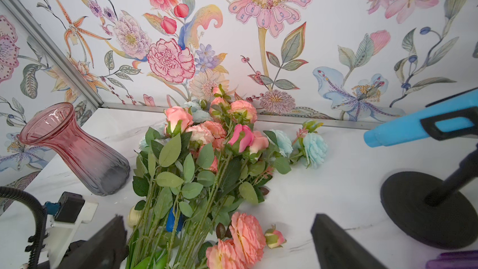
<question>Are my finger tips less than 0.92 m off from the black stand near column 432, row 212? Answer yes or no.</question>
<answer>yes</answer>
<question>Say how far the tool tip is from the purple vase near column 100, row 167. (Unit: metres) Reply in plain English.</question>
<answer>0.427 m from the fingertips.</answer>
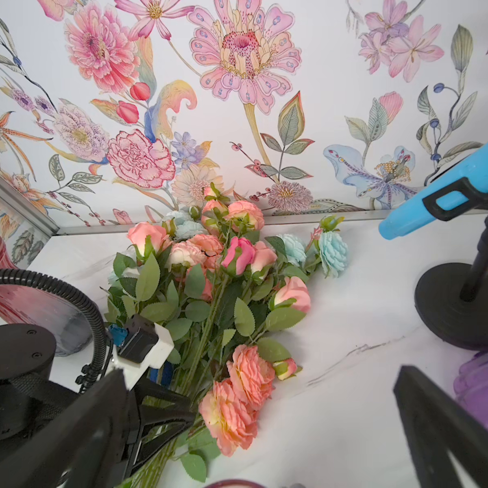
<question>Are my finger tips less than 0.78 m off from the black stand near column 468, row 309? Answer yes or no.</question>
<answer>yes</answer>
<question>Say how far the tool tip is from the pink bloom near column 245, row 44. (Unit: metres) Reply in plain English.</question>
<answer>0.389 m from the fingertips.</answer>
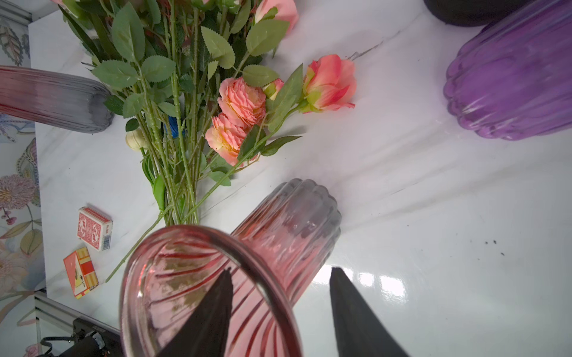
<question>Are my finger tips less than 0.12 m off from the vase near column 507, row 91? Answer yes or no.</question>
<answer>no</answer>
